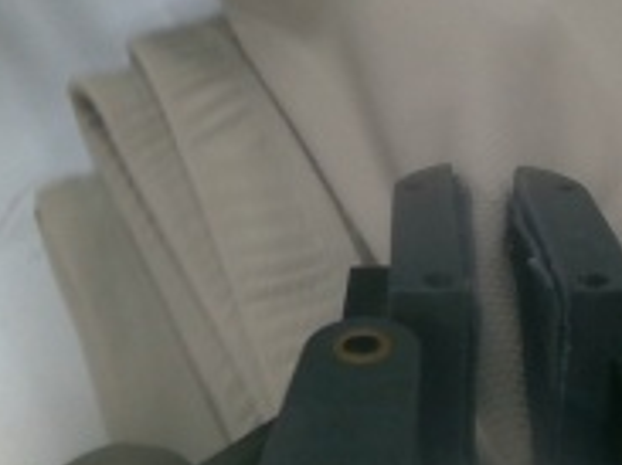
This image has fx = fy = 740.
farther one between the spot at (569,334) and the spot at (141,310):
The spot at (141,310).
the spot at (440,212) depth:
9.4 cm.
the spot at (117,463) z-depth:
6.3 cm.
sensor-to-spot at (494,134) distance:
14.8 cm.
camera depth of the spot at (433,117):
15.8 cm.
